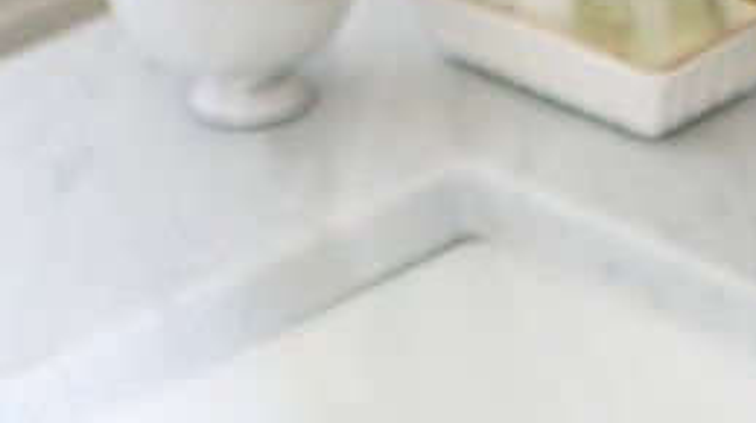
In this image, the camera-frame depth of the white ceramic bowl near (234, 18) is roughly 1.89m.
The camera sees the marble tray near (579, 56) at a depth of 1.91m.
